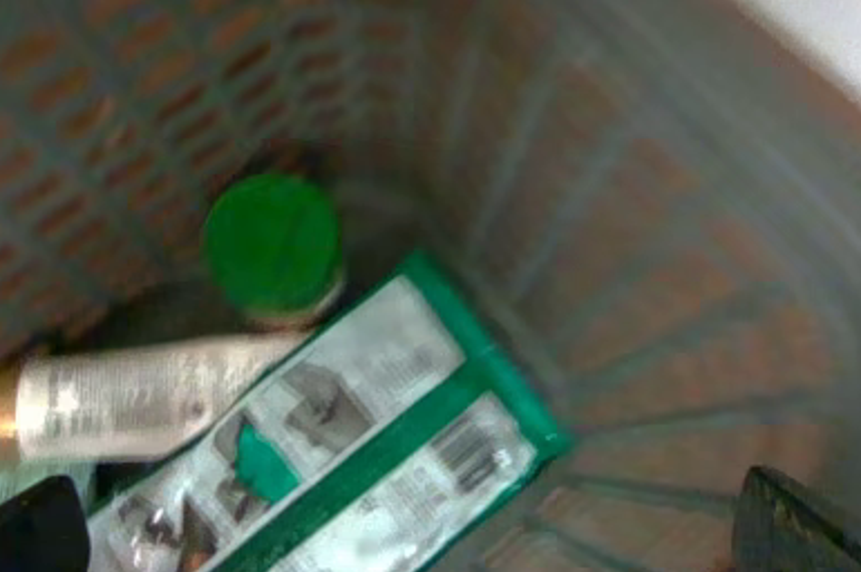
Prompt: Would choosing the white tube be an error if the request was for whichever of the white tube and the bottle near <276, 244> is further right in the image?
Response: Yes

Prompt: With a horizontal ruler's zero at the left edge of the photo, which has the smaller reading, the bottle near <276, 244> or the white tube?
Response: The white tube

